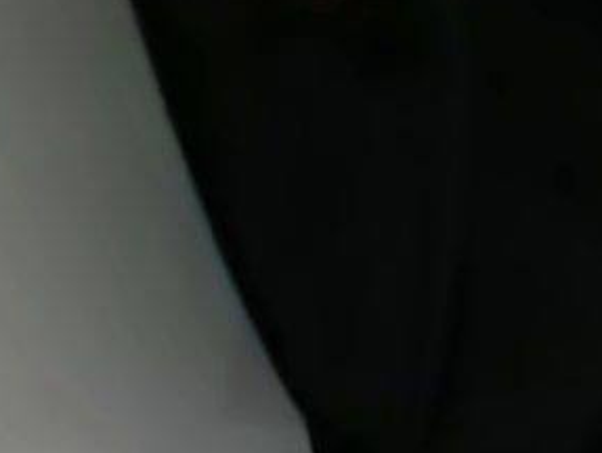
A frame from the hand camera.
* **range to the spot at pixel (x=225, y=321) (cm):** 29.3
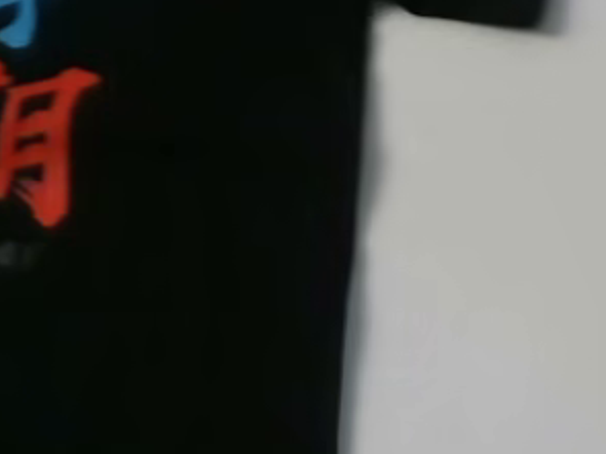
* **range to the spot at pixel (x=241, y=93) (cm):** 47.4
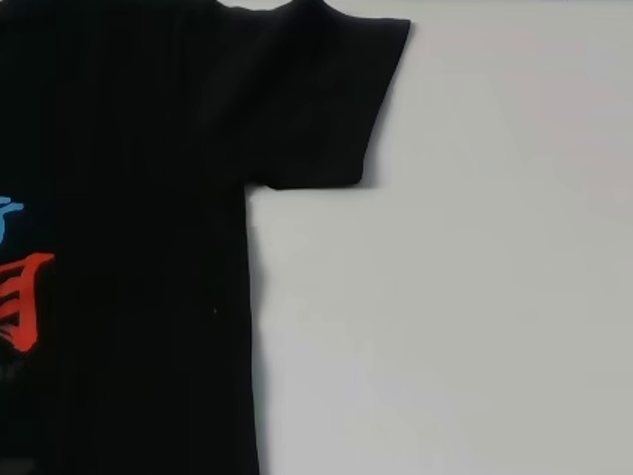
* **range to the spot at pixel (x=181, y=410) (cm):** 42.4
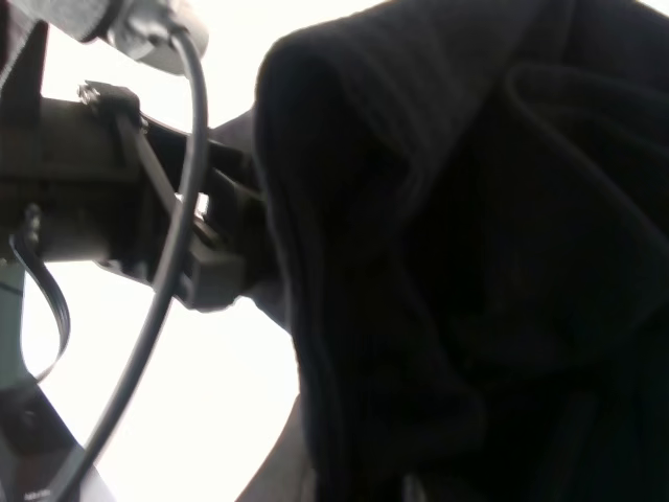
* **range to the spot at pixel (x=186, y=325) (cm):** 41.6
